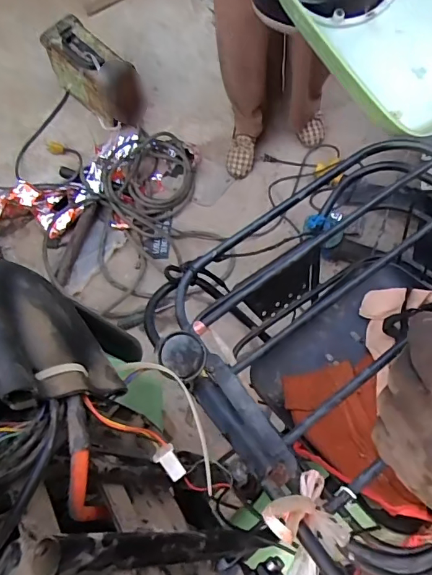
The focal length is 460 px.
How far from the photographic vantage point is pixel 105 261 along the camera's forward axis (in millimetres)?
1291

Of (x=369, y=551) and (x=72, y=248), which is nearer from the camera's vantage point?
(x=369, y=551)

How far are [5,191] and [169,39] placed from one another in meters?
0.767

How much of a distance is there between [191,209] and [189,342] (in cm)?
108.6

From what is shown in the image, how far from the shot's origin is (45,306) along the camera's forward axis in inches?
11.69

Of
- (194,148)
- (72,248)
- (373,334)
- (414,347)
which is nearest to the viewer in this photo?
(414,347)

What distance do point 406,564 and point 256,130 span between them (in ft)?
4.237

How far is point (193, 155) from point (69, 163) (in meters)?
0.381

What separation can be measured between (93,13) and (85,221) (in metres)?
0.833

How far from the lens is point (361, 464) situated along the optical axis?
1.409 ft

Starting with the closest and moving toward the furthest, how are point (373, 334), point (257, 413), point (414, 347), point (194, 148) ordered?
point (414, 347), point (257, 413), point (373, 334), point (194, 148)

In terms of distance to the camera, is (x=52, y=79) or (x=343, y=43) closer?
(x=343, y=43)

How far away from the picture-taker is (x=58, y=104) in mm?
1490

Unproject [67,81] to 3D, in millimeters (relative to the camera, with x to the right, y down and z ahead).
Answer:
(-450, -625, 1399)

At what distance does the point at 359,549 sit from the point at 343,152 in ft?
4.402

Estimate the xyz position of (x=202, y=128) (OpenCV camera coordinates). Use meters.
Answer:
(-0.043, -0.513, 1.483)

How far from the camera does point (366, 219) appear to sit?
1295 mm

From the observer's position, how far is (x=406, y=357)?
29.4cm

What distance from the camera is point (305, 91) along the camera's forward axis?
143.9cm

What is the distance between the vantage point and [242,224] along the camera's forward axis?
4.450 feet

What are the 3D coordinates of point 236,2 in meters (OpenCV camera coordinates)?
(0.050, -0.689, 1.114)

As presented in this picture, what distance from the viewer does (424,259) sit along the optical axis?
1.712ft

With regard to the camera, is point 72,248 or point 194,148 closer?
point 72,248
